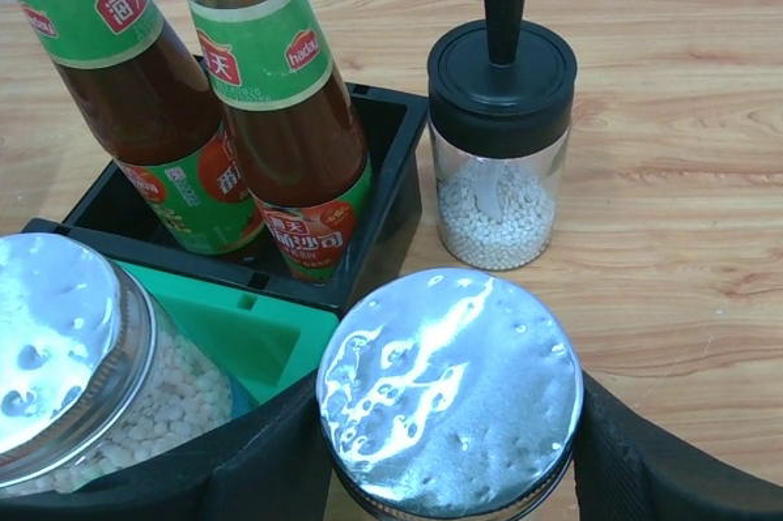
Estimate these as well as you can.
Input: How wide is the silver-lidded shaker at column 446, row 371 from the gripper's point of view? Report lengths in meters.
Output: To grasp the silver-lidded shaker at column 446, row 371, the gripper must open about 0.057 m.
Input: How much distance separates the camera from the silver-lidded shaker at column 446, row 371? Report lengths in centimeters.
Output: Seen from the camera, the silver-lidded shaker at column 446, row 371 lies at a depth of 11.8 cm.
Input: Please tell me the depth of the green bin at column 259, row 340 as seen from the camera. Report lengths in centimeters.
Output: The green bin at column 259, row 340 is at a depth of 22.1 cm.
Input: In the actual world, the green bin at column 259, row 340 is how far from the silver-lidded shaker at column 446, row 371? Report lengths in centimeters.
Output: distance from the green bin at column 259, row 340 to the silver-lidded shaker at column 446, row 371 is roughly 12.9 cm
